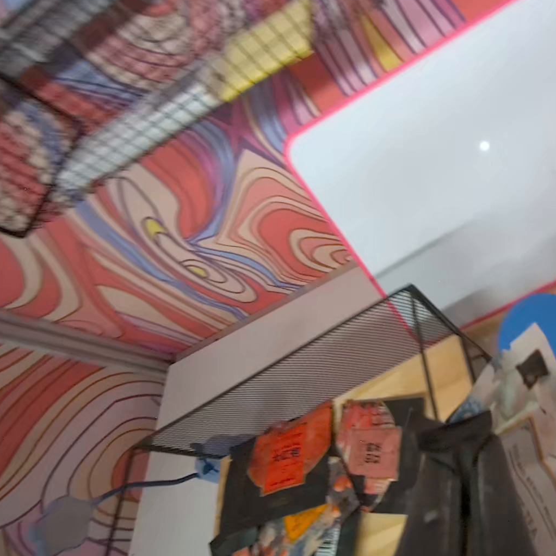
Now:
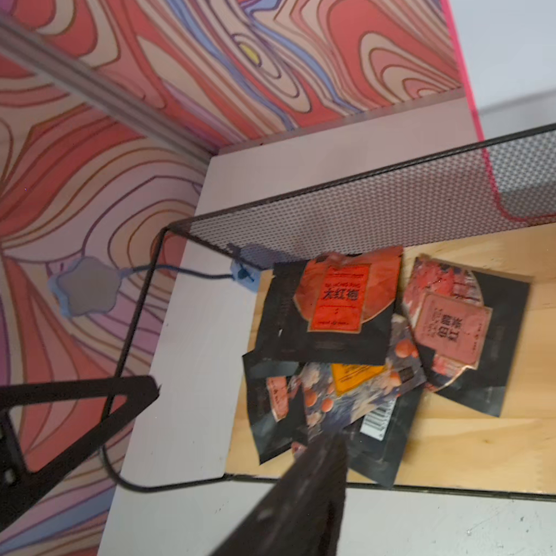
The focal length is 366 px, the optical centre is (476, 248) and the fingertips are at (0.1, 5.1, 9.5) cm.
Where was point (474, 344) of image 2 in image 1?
[392, 460]
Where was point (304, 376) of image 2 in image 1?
[262, 539]
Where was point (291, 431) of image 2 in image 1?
out of view
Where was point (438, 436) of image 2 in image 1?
[378, 549]
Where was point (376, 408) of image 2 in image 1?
[323, 542]
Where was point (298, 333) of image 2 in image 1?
[254, 500]
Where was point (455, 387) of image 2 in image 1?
[384, 501]
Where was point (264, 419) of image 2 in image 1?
out of view
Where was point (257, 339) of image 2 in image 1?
[221, 523]
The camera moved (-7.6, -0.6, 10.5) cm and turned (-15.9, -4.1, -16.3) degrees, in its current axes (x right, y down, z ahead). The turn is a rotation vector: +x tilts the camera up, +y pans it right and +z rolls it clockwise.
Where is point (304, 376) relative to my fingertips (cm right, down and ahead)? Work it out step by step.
In image 1: (262, 539)
Lens distortion: small, but non-square pixels can throw off triangulation
Depth ≈ 25.7 cm
Right of the camera ≈ -12.1 cm
Down from the camera ≈ 8.4 cm
From the fingertips = (right, down, depth) - fingertips = (-12.1, 8.4, 25.7) - (0.1, 5.1, 9.5) = (-12.2, 3.3, 16.2) cm
Between the fingers? no
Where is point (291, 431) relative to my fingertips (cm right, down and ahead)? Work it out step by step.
In image 1: out of view, so can't triangulate
Depth ≈ 25.7 cm
Right of the camera ≈ -13.0 cm
Down from the camera ≈ 12.0 cm
From the fingertips = (right, down, depth) - fingertips = (-13.0, 12.0, 25.7) - (0.1, 5.1, 9.5) = (-13.1, 6.9, 16.2) cm
Between the fingers? no
